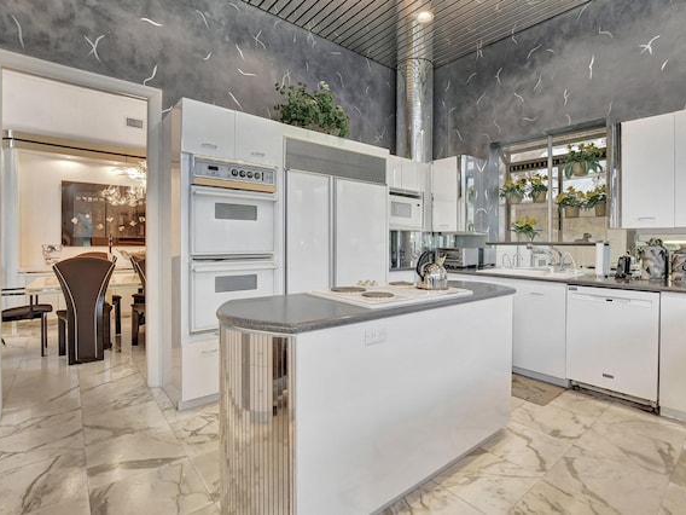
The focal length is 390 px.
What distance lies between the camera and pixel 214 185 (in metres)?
2.81

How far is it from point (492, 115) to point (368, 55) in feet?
5.36

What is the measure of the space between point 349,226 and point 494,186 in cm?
202

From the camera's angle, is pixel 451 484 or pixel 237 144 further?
pixel 237 144

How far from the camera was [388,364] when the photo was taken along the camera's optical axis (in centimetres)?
165

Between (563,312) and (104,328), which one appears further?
(104,328)

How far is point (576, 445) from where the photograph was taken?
87.3 inches

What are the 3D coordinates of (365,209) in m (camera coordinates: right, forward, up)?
(0.22, 3.72, 0.46)

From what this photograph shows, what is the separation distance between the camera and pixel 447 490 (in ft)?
6.01

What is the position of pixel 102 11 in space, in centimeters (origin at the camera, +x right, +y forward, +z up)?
(-177, 293, 181)

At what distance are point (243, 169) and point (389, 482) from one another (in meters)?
2.29

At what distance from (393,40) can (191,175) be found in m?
2.87

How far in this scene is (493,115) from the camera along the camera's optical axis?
4.35 meters

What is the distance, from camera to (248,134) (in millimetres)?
3016

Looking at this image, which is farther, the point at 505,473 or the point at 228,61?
the point at 228,61

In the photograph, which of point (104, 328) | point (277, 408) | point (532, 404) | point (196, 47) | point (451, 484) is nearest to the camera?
point (277, 408)

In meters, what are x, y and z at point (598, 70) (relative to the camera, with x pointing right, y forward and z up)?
(2.39, 3.51, 1.74)

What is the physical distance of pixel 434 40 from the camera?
427 centimetres

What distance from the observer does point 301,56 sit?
4.07m

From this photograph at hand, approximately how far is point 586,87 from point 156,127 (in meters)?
3.89

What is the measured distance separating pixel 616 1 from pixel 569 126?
3.58 feet

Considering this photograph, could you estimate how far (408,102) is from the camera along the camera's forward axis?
4504mm

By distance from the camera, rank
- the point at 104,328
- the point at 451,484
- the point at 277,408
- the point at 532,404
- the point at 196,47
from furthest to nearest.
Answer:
the point at 104,328
the point at 196,47
the point at 532,404
the point at 451,484
the point at 277,408
